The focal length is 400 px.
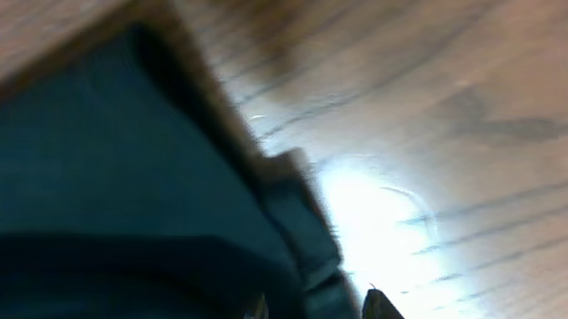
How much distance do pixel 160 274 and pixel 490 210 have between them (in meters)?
0.134

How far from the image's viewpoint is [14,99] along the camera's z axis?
138mm

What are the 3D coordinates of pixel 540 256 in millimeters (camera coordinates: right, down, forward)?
(111, 42, 164)

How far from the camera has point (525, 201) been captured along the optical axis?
153 millimetres

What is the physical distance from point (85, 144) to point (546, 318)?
8.36 inches

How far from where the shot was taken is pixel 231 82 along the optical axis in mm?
135

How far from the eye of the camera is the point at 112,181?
149mm

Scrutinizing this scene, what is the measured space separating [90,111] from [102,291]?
69mm

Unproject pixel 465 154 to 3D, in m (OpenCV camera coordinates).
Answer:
(0.068, -0.002, 0.145)

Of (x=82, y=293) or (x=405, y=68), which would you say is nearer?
(x=405, y=68)

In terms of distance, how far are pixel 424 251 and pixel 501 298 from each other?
0.161 feet

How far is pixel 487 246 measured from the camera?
0.532 ft

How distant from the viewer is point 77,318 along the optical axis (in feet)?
0.508

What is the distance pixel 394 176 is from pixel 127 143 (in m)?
0.096

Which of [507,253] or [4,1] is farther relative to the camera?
[507,253]

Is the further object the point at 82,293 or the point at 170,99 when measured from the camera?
the point at 82,293

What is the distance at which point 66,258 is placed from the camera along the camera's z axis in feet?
0.524

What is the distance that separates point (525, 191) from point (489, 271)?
0.040 metres

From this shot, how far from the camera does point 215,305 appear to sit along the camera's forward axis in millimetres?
163

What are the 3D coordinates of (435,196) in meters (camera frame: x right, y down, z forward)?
(0.059, 0.015, 0.152)

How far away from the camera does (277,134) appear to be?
0.467 ft
